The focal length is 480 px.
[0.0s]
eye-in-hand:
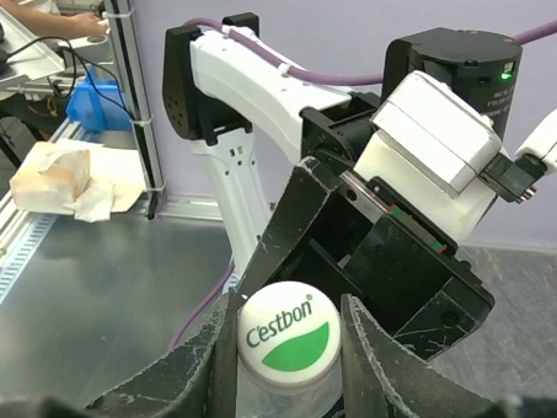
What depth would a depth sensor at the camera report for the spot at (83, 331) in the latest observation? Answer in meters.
0.716
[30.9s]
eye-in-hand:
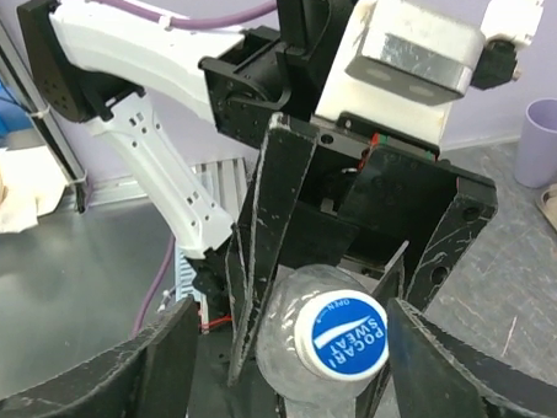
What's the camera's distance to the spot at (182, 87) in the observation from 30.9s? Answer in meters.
0.371
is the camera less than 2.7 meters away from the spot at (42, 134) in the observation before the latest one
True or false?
true
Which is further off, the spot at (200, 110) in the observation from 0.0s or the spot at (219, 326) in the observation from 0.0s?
spot at (200, 110) in the observation from 0.0s
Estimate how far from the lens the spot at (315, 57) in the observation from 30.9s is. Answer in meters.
0.273
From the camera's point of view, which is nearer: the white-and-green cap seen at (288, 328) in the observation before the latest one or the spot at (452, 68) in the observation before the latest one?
white-and-green cap seen at (288, 328) in the observation before the latest one
